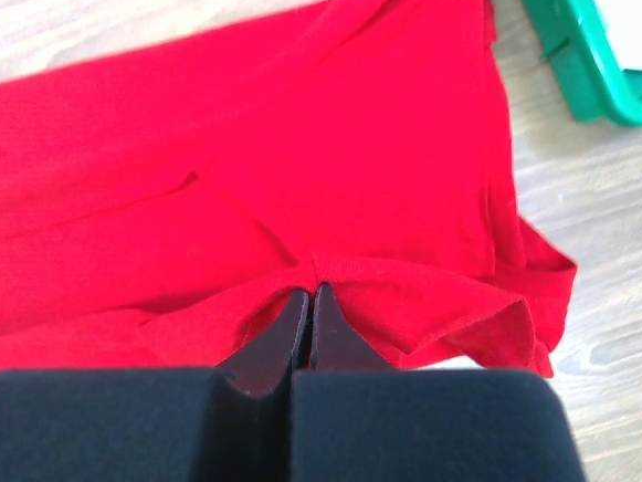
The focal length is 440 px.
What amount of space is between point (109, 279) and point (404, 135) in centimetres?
21.3

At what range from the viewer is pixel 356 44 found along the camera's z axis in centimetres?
27.3

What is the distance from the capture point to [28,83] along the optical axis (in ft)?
0.931

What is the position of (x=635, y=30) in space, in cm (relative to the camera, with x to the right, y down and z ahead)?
(19.6, -13.1, 26.1)

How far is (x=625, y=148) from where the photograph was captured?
10.93 inches

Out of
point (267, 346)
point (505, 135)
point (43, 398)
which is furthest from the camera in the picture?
point (505, 135)

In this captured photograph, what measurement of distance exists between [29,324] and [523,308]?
298mm

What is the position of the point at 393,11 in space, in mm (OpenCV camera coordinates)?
(46, -145, 271)

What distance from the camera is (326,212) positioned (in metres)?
0.279

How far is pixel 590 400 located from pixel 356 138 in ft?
0.761

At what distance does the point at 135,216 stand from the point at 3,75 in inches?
5.04

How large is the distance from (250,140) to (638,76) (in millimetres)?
254

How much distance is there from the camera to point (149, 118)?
0.281 metres

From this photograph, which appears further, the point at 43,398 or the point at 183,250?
the point at 183,250

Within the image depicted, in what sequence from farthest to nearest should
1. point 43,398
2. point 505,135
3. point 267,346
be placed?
point 505,135
point 267,346
point 43,398

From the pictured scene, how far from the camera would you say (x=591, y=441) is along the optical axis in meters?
0.282

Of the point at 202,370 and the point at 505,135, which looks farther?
the point at 505,135

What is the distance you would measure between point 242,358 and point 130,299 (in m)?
0.227

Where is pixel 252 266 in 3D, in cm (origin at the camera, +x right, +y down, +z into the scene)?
(-4.4, 1.7, 28.3)

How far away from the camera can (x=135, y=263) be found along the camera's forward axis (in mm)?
285

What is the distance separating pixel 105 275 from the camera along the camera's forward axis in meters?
0.285

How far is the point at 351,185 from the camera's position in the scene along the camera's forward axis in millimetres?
279

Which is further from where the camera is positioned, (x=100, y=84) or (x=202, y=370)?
(x=100, y=84)
